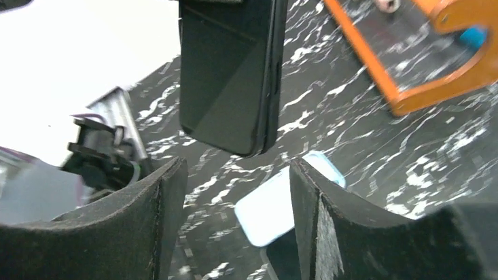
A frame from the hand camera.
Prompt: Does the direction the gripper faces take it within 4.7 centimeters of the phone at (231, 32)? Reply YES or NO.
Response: YES

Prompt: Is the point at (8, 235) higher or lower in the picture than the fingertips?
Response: Lower

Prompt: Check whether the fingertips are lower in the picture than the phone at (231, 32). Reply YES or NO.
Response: YES

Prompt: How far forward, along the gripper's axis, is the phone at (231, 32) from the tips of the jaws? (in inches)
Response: Around 2.8 inches

